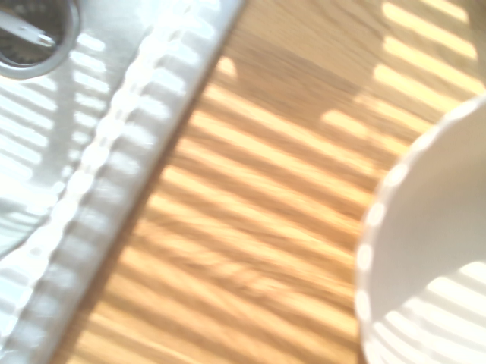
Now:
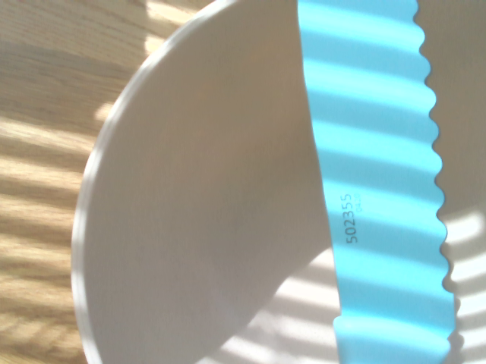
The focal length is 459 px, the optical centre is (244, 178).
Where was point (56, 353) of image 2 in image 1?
[245, 290]
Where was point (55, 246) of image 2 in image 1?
[266, 211]
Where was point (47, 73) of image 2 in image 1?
[294, 76]
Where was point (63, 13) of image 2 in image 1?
[319, 30]
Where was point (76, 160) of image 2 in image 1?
[298, 149]
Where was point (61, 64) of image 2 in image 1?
[306, 70]
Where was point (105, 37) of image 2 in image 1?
[346, 58]
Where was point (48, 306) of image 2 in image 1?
[249, 255]
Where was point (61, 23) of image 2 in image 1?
[315, 38]
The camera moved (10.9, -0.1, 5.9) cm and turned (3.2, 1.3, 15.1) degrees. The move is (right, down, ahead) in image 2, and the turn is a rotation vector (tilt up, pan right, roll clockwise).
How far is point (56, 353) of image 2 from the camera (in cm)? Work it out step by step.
Match in image 1: (245, 290)
Lens distortion: small
With the camera's turn undone = (245, 290) rotated by (-3.2, -1.3, -15.1) degrees = (268, 314)
Parallax in x = 268 - 56 = 212 px
Pixels from centre = 268 - 244 = 24 px
Depth = (focal length * move right - pixels from centre * move ahead) / parallax = (459 * 10.9 - 24 * 5.9) / 212 = (5003.1 - 141.6) / 212 = 4861.5 / 212 = 22.9 cm
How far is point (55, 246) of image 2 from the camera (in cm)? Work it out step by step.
Match in image 1: (266, 211)
Lens distortion: small
With the camera's turn undone = (266, 211) rotated by (-3.2, -1.3, -15.1) degrees = (267, 231)
Parallax in x = 267 - 55 = 212 px
Pixels from centre = 267 - 244 = 23 px
Depth = (focal length * move right - pixels from centre * move ahead) / parallax = (459 * 10.9 - 23 * 5.9) / 212 = (5003.1 - 135.7) / 212 = 4867.4 / 212 = 23.0 cm
